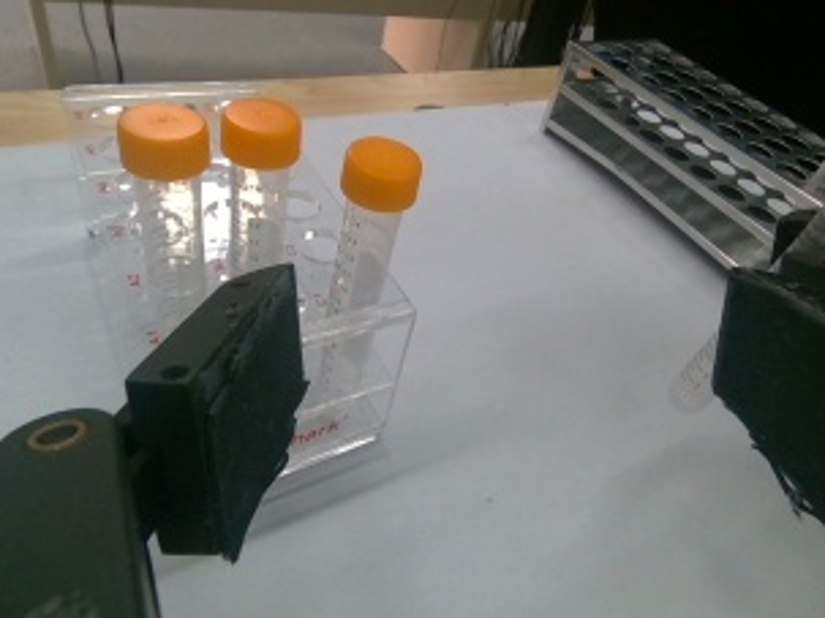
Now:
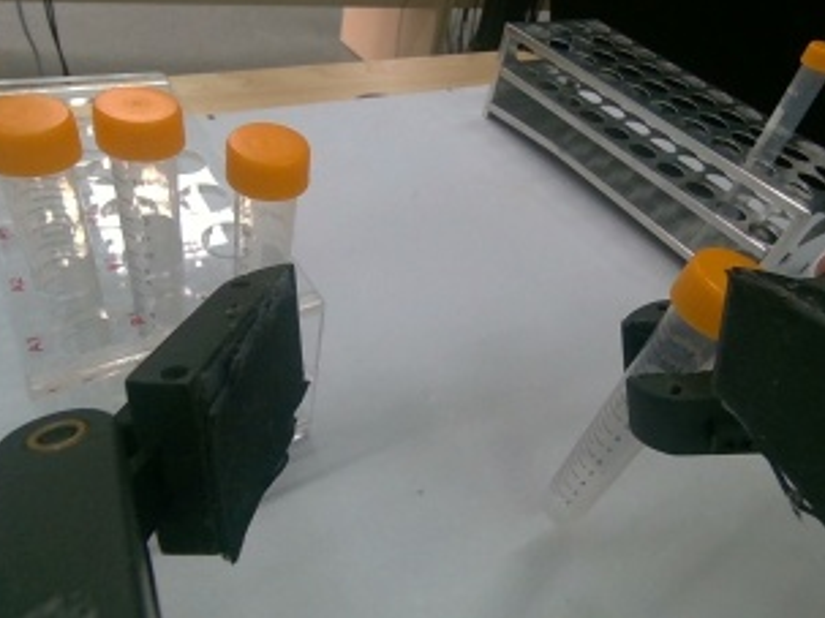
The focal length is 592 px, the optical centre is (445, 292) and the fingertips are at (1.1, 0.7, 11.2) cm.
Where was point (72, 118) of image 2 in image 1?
[206, 127]
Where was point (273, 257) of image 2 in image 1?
[368, 264]
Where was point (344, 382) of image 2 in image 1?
[420, 387]
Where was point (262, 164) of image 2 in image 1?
[378, 177]
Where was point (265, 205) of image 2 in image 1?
[373, 215]
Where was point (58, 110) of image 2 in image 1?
[193, 118]
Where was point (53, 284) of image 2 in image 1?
[162, 281]
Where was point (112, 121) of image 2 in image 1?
[242, 131]
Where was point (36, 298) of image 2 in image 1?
[149, 293]
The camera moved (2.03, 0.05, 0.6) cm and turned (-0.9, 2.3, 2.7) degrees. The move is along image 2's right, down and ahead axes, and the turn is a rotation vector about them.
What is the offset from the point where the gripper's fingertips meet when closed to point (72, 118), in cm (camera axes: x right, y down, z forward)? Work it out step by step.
Match in image 1: (206, 127)
Lens distortion: small
Corrected for the turn = (206, 127) rotated by (0.9, -2.3, -2.7) degrees = (169, 126)
Parallax in x = 169 - 72 = 97 px
Pixels from centre = 169 - 445 = -276 px
Depth = (focal length * move right - pixels from centre * move ahead) / parallax = (592 * 2.03 - (-276) * 0.6) / 97 = (1201.76 - (-165.6)) / 97 = 1367.36 / 97 = 14.1 cm
Right of the camera = (x - centre x) * depth / focal length = (72 - 445) * 14.1 / 592 = -8.9 cm
Down from the camera = (y - centre y) * depth / focal length = (118 - 292) * 14.1 / 592 = -4.1 cm
Offset = (right, down, depth) - fingertips = (-8.9, -4.1, 14.1) - (1.1, 0.7, 11.2) = (-10.0, -4.8, 2.9) cm
Would closing now pinch that exact spot? no
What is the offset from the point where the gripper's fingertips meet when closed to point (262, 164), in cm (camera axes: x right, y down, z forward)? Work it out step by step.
Match in image 1: (378, 177)
Lens distortion: small
Corrected for the turn = (378, 177) rotated by (0.9, -2.3, -2.7) degrees = (348, 171)
Parallax in x = 348 - 262 = 86 px
Pixels from centre = 348 - 445 = -97 px
Depth = (focal length * move right - pixels from centre * move ahead) / parallax = (592 * 2.03 - (-97) * 0.6) / 86 = (1201.76 - (-58.2)) / 86 = 1259.96 / 86 = 14.7 cm
Right of the camera = (x - centre x) * depth / focal length = (262 - 445) * 14.7 / 592 = -4.5 cm
Down from the camera = (y - centre y) * depth / focal length = (164 - 292) * 14.7 / 592 = -3.2 cm
Offset = (right, down, depth) - fingertips = (-4.5, -3.2, 14.7) - (1.1, 0.7, 11.2) = (-5.6, -3.9, 3.5) cm
Would closing now pinch that exact spot? no
